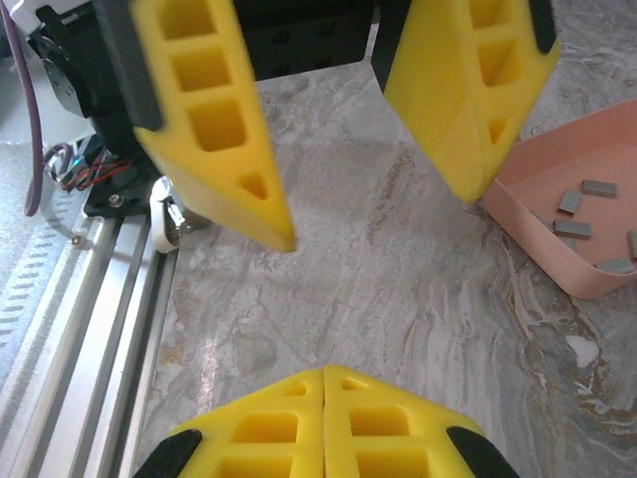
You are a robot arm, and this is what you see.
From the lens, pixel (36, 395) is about 0.270 metres away.
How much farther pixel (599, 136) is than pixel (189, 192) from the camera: 0.263 metres.
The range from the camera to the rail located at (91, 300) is 0.318 metres.
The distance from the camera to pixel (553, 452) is 0.219 metres.
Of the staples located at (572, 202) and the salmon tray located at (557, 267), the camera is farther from the staples.
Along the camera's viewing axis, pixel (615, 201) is 0.322 metres out.
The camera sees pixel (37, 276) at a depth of 0.339 metres.
